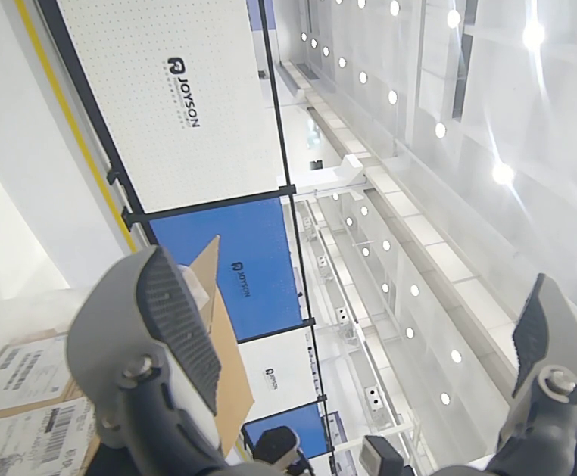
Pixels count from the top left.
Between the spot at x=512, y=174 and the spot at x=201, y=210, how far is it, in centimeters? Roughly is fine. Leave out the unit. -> 489
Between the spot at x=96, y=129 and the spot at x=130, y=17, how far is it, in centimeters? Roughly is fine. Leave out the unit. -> 67
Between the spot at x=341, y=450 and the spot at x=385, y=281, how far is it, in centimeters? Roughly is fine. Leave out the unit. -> 387
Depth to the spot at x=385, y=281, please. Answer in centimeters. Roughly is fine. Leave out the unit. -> 850
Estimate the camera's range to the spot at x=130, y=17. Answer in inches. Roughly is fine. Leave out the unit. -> 81
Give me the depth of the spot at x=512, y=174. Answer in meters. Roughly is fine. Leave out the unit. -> 5.26
